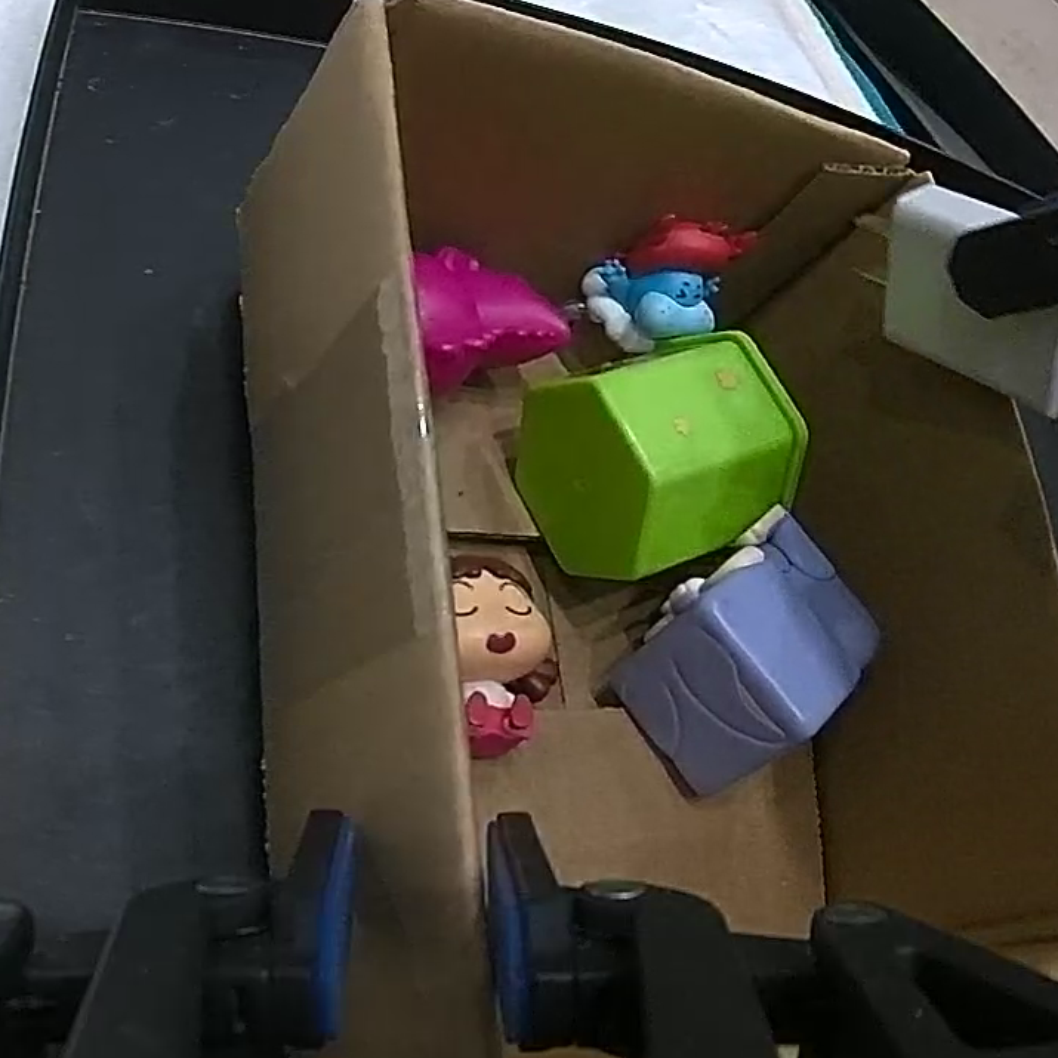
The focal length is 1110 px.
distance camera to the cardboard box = 176 millimeters.
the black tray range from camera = 247 millimeters.
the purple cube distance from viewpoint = 232 millimeters.
